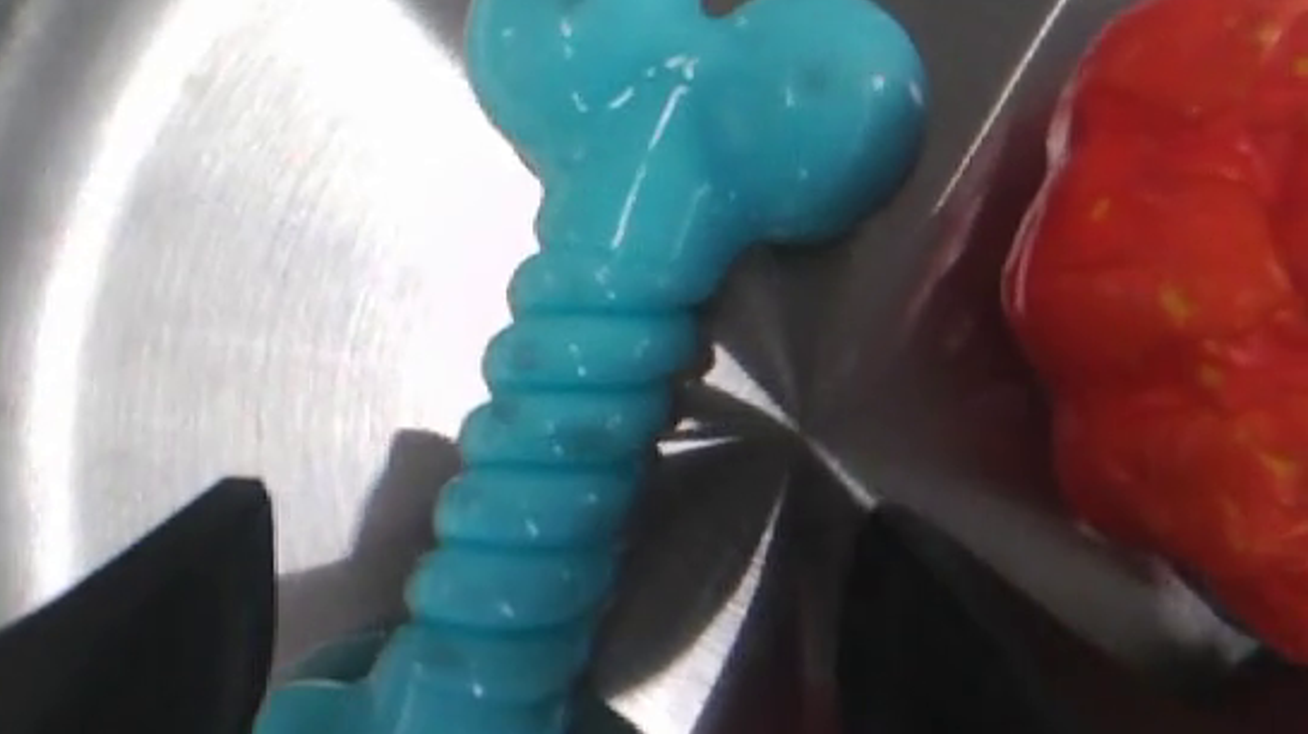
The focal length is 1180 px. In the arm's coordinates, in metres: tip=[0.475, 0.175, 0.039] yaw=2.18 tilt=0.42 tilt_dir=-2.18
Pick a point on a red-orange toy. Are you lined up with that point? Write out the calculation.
Red-orange toy: at (1177, 308)
Spot straight below the gripper: (572, 573)
Gap right in the image ≈ 0.063 m
Gap up in the image ≈ 0.032 m
Image right, in the arm's axes = (cos(yaw), sin(yaw)) = (cos(2.18), sin(2.18)) = (-0.572, 0.820)
Image up, in the arm's axes = (-sin(yaw), cos(yaw)) = (-0.820, -0.572)
Move = gap right · image right + gap up · image up = 0.063 · (-0.572, 0.820) + 0.032 · (-0.820, -0.572) = (-0.062, 0.033) m
Target = tip + move = (0.475, 0.175) + (-0.062, 0.033) = (0.413, 0.208) m
Length of the move = √((-0.062)² + 0.033²) = 0.070 m
Lined up (within 0.02 m)? 0.070 ≥ 0.02, so no
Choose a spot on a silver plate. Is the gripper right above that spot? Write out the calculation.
Silver plate: at (183, 214)
Spot straight below the gripper: (572, 573)
Gap right in the image ≈ -0.059 m
Gap up in the image ≈ 0.043 m
Image right, in the arm's axes = (cos(yaw), sin(yaw)) = (cos(2.18), sin(2.18)) = (-0.572, 0.820)
Image up, in the arm's axes = (-sin(yaw), cos(yaw)) = (-0.820, -0.572)
Move = gap right · image right + gap up · image up = -0.059 · (-0.572, 0.820) + 0.043 · (-0.820, -0.572) = (-0.002, -0.073) m
Target = tip + move = (0.475, 0.175) + (-0.002, -0.073) = (0.473, 0.102) m
Length of the move = √((-0.002)² + (-0.073)²) = 0.073 m
Lined up (within 0.02 m)? 0.073 ≥ 0.02, so no
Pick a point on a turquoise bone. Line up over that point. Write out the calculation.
Turquoise bone: at (601, 358)
Spot straight below the gripper: (572, 573)
Gap right in the image ≈ 0.003 m
Gap up in the image ≈ 0.025 m
Image right, in the arm's axes = (cos(yaw), sin(yaw)) = (cos(2.18), sin(2.18)) = (-0.572, 0.820)
Image up, in the arm's axes = (-sin(yaw), cos(yaw)) = (-0.820, -0.572)
Move = gap right · image right + gap up · image up = 0.003 · (-0.572, 0.820) + 0.025 · (-0.820, -0.572) = (-0.022, -0.012) m
Target = tip + move = (0.475, 0.175) + (-0.022, -0.012) = (0.453, 0.163) m
Length of the move = √((-0.022)² + (-0.012)²) = 0.025 m
Already lined up (within 0.02 m)? 0.025 ≥ 0.02, so no
